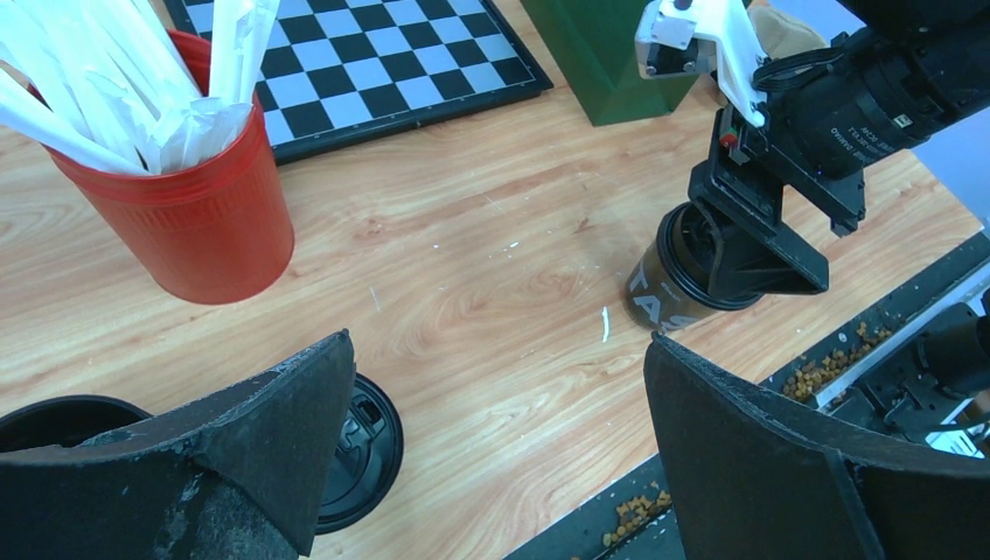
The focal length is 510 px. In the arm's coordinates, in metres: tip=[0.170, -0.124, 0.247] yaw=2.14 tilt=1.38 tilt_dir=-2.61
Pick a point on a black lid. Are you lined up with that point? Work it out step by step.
Black lid: pixel (369, 446)
Where the gripper would land if it went straight down: (430, 465)
Error right in the picture ≈ -0.041 m
Error up in the picture ≈ 0.000 m
Picture right, in the arm's axes = (cos(yaw), sin(yaw)) = (cos(2.14), sin(2.14)) = (-0.539, 0.842)
Picture up, in the arm's axes = (-sin(yaw), cos(yaw)) = (-0.842, -0.539)
Move = error right × picture right + error up × picture up = -0.041 × (-0.539, 0.842) + 0.000 × (-0.842, -0.539) = (0.022, -0.035) m
Target = tip + move = (0.170, -0.124) + (0.022, -0.035) = (0.192, -0.159) m
Distance to move = √(0.022² + (-0.035)²) = 0.041 m
Lined up (within 0.02 m)? 0.041 ≥ 0.02, so no
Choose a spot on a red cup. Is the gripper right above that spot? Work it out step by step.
Red cup: pixel (197, 218)
Where the gripper would land if it went straight down: (430, 465)
Error right in the picture ≈ -0.150 m
Error up in the picture ≈ 0.109 m
Picture right, in the arm's axes = (cos(yaw), sin(yaw)) = (cos(2.14), sin(2.14)) = (-0.539, 0.842)
Picture up, in the arm's axes = (-sin(yaw), cos(yaw)) = (-0.842, -0.539)
Move = error right × picture right + error up × picture up = -0.150 × (-0.539, 0.842) + 0.109 × (-0.842, -0.539) = (-0.011, -0.185) m
Target = tip + move = (0.170, -0.124) + (-0.011, -0.185) = (0.159, -0.309) m
Distance to move = √((-0.011)² + (-0.185)²) = 0.185 m
Lined up (within 0.02 m)? 0.185 ≥ 0.02, so no
